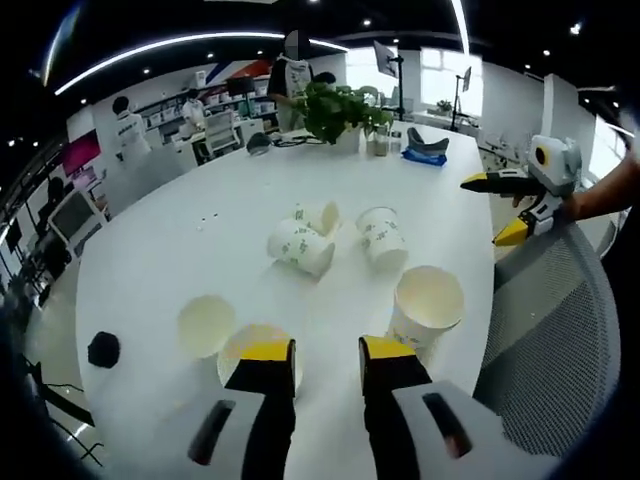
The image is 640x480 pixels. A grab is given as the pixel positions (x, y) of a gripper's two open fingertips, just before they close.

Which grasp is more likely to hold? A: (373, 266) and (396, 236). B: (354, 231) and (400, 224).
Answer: B

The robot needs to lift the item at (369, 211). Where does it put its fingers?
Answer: [[357, 240], [405, 237]]

